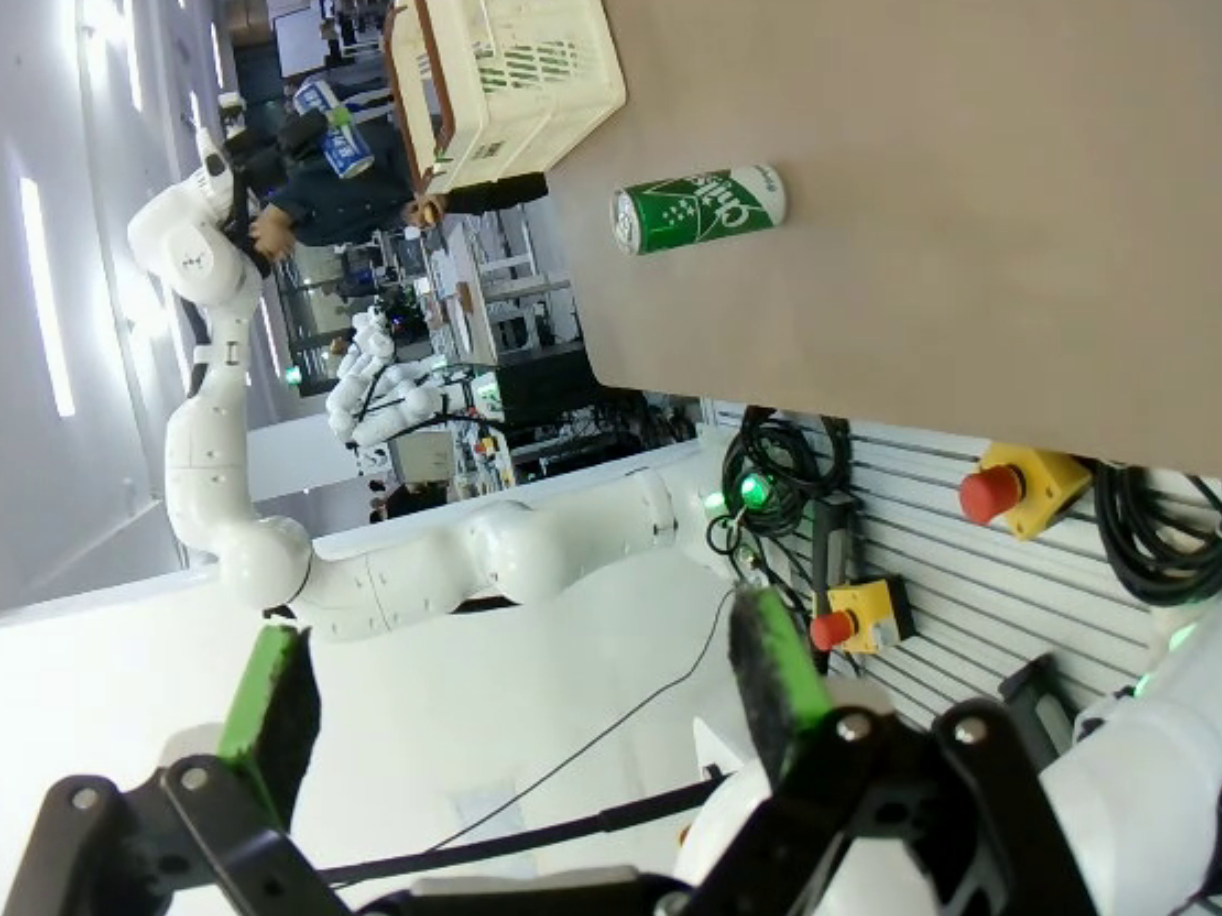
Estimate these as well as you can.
Against the basket @ [500, 49], is the green can @ [701, 208] positioned right or left in this shot?
Right.
vertically in the picture, does the green can @ [701, 208] go down or up to reach the basket @ [500, 49]?
Up.
With the gripper camera view in mind, would the green can @ [701, 208] be narrower than 3cm? Return a boolean.
False
